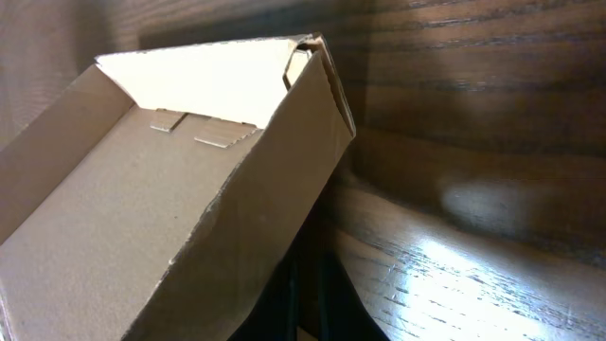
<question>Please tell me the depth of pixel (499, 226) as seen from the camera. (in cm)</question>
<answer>8.9</answer>
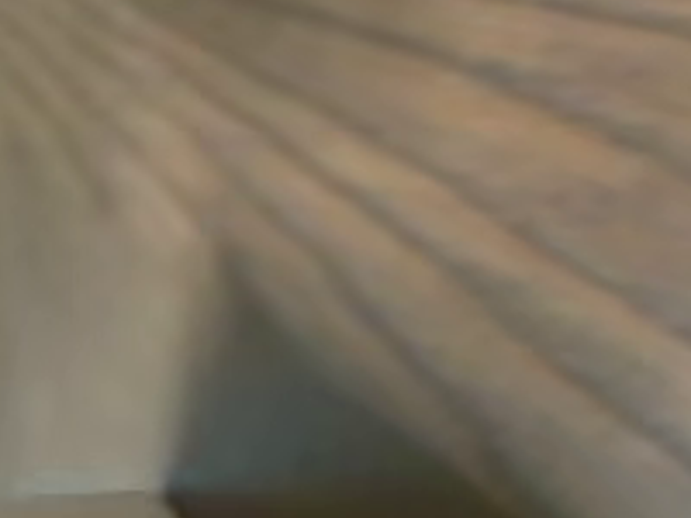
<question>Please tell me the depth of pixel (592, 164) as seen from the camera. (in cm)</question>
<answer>15.4</answer>
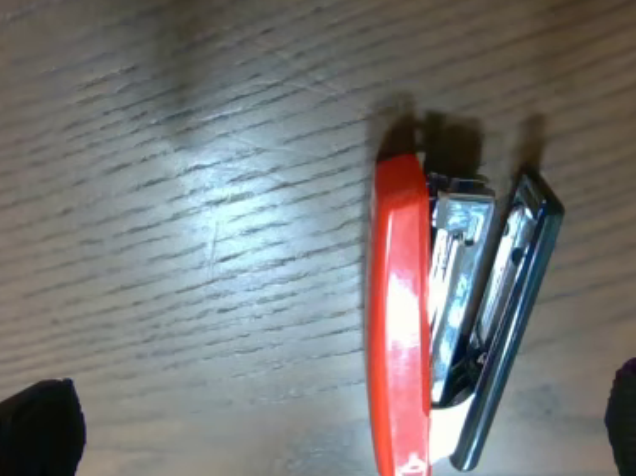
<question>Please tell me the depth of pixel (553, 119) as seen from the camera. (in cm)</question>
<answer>12.1</answer>
